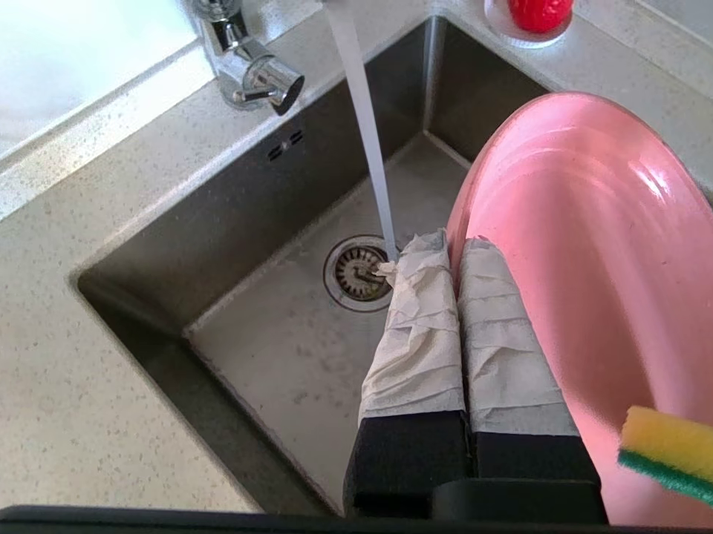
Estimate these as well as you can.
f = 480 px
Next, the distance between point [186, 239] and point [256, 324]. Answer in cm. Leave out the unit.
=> 14
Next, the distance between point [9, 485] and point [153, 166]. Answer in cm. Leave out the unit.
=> 28
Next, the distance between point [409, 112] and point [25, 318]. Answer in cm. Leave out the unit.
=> 49
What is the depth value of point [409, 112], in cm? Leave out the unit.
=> 66
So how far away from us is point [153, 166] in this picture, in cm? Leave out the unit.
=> 48
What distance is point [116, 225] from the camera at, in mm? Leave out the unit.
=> 451
